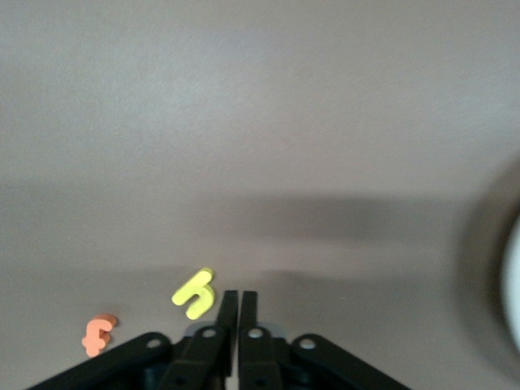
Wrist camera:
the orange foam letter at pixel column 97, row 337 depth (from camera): 0.222 meters
